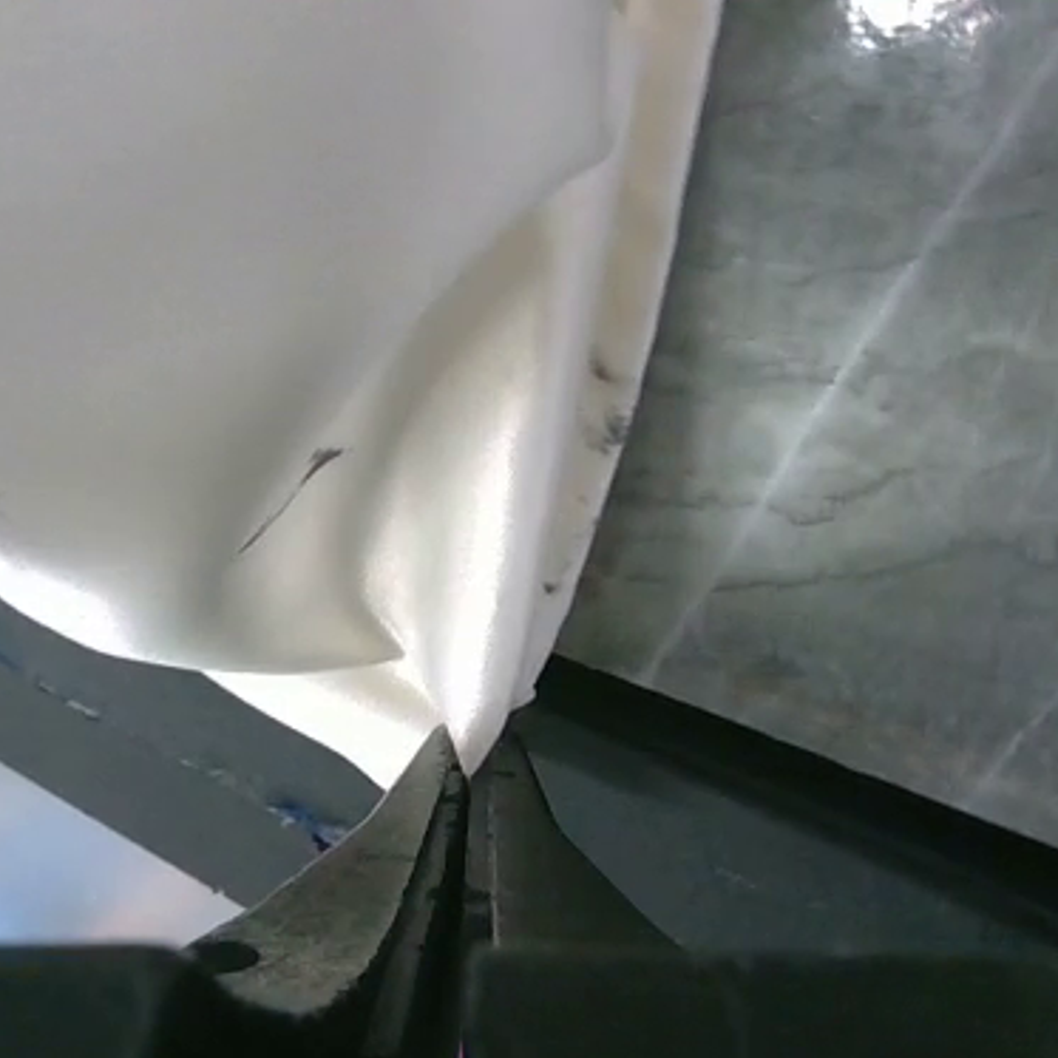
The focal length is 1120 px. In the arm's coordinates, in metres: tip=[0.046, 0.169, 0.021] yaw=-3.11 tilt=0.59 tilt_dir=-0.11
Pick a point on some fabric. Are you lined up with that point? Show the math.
Fabric: pixel (219, 273)
Where the gripper would land: (532, 684)
Offset right in the image ≈ -0.027 m
Offset up in the image ≈ 0.063 m
Image right, in the arm's axes = (cos(yaw), sin(yaw)) = (cos(-3.11), sin(-3.11)) = (-1.000, -0.032)
Image up, in the arm's axes = (-sin(yaw), cos(yaw)) = (0.032, -1.000)
Move = offset right * image right + offset up * image up = -0.027 * (-1.000, -0.032) + 0.063 * (0.032, -1.000) = (0.029, -0.062) m
Target = tip + move = (0.046, 0.169) + (0.029, -0.062) = (0.075, 0.107) m
Distance to move = sqrt(0.029^2 + (-0.062)^2) = 0.068 m
Lined up (within 0.02 m)? 0.068 >= 0.02, so no
